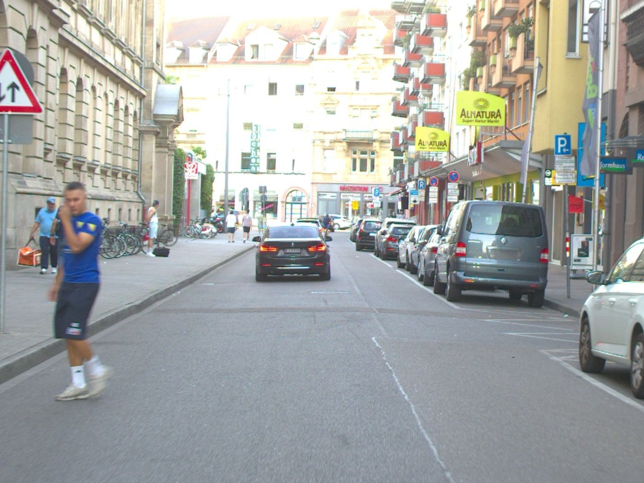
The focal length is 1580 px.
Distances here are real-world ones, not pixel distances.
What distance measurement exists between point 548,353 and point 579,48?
87.0 ft

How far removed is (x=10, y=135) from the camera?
117 ft

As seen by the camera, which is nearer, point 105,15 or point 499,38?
point 105,15

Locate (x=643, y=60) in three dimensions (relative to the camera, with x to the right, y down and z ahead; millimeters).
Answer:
(7781, -4338, 37915)

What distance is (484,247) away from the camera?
97.5 ft

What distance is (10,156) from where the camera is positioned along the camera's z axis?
35557 millimetres

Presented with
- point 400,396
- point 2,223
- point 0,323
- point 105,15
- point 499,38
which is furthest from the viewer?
point 499,38

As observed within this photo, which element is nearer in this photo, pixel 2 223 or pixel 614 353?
pixel 614 353

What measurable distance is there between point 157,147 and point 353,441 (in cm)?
6111

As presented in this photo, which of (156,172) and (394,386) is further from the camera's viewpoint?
(156,172)

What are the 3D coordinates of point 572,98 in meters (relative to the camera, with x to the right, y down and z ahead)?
(6.95, -3.94, 43.54)

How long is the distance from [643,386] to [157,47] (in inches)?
2299

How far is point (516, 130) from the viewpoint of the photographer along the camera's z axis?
57137 millimetres

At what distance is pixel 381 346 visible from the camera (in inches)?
708

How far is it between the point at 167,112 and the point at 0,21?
1420 inches

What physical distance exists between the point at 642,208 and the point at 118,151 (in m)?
28.4

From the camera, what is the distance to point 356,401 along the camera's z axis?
1293 cm

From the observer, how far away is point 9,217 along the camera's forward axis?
35459 millimetres

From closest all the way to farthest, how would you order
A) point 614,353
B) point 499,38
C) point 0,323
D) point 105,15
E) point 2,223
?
point 614,353 → point 0,323 → point 2,223 → point 105,15 → point 499,38

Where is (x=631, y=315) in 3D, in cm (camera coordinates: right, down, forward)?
(293, 69, 1484)

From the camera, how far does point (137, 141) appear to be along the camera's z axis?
6442 cm

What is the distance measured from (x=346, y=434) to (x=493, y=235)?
19.1 meters

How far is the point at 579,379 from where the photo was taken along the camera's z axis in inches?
606
